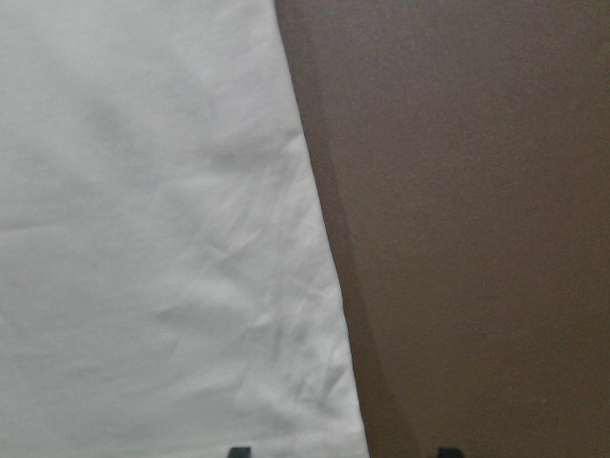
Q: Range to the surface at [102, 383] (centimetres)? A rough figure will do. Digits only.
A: 16
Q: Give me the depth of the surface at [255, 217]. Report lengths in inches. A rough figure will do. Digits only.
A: 6
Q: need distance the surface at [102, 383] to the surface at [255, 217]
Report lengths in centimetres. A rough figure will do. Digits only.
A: 8
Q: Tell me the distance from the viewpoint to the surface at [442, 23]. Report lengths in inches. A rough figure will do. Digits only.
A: 6
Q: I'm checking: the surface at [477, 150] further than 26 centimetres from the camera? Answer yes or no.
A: No.
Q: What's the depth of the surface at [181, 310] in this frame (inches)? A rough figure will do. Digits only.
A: 6
